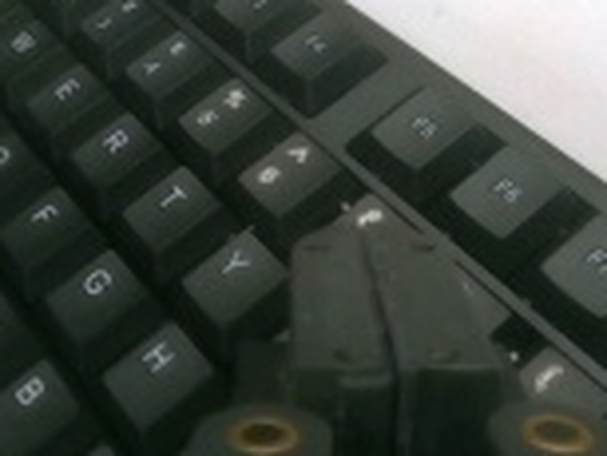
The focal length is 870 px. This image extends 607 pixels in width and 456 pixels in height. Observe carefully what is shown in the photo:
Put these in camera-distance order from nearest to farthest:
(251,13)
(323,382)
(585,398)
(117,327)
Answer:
(323,382)
(585,398)
(117,327)
(251,13)

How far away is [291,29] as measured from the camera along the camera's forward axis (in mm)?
171

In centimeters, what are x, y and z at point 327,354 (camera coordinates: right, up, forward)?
(0.2, -1.1, 7.8)

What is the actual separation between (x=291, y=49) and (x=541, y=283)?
0.065 m

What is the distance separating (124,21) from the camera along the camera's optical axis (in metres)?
0.176

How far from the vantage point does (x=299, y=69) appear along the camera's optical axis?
0.159 meters

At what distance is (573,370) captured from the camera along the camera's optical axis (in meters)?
0.120

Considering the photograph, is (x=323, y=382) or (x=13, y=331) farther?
(x=13, y=331)

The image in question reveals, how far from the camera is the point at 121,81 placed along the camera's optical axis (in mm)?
171

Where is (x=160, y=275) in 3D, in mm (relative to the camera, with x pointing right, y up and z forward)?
(-24, -8, 142)

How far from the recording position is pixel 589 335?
0.124m

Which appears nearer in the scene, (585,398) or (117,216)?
(585,398)

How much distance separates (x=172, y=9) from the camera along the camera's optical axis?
182 mm

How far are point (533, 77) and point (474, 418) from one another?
119 mm

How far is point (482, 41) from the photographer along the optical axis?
18.7 centimetres

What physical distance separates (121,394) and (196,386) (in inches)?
0.46

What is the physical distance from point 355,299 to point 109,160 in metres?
0.082

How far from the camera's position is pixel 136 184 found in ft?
0.507

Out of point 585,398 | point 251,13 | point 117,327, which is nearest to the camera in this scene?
point 585,398

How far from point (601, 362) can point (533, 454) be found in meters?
0.062

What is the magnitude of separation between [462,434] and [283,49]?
102 millimetres

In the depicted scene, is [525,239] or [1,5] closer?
[525,239]

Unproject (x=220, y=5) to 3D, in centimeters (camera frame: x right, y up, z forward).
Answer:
(-1.7, 4.4, 17.2)
